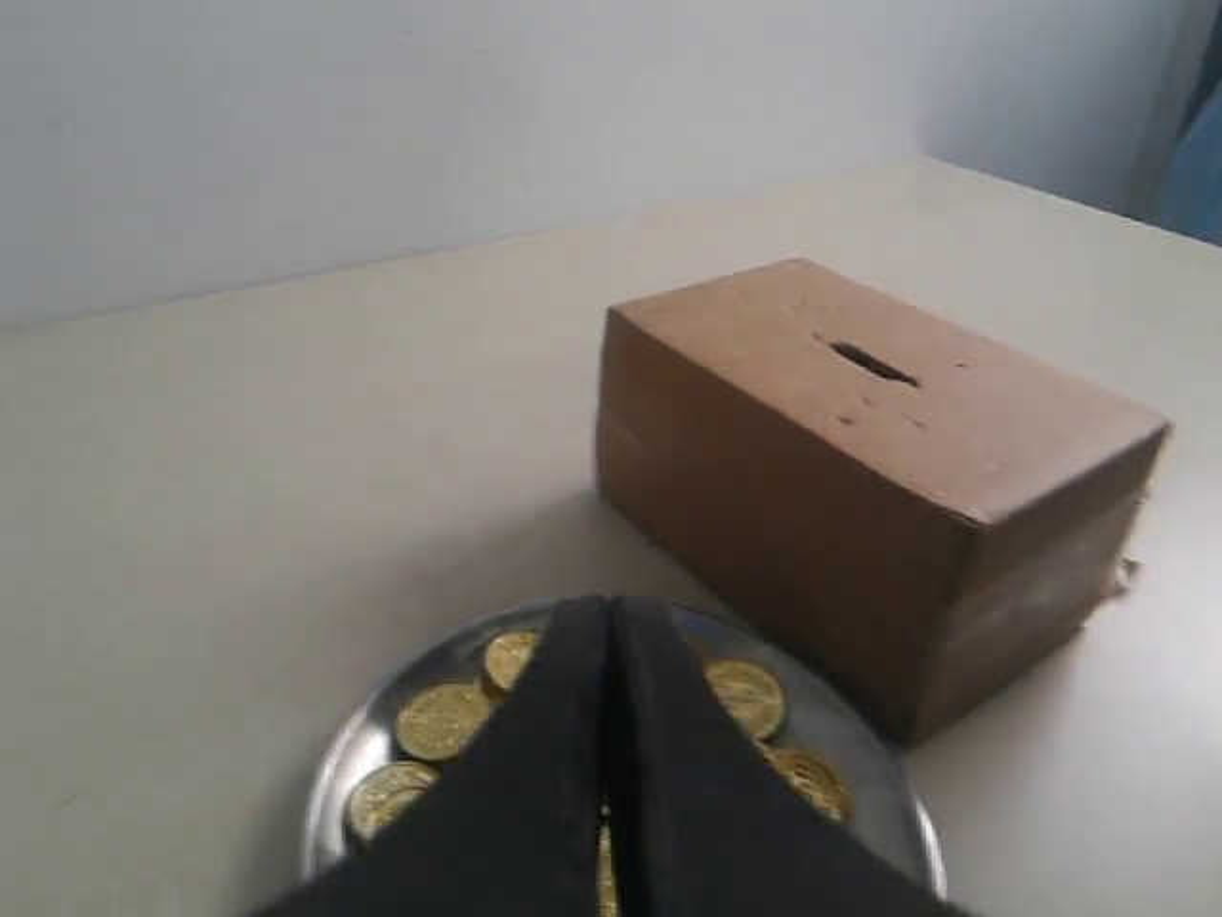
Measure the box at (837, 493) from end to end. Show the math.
Actual span ≈ 23.2 cm
Edges: (600, 390), (1095, 606)
Span in the image = sqrt((1095 - 600)^2 + (606 - 390)^2) = 540 px
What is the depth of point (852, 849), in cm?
6.7
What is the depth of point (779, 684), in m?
0.365
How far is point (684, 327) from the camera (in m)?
0.410
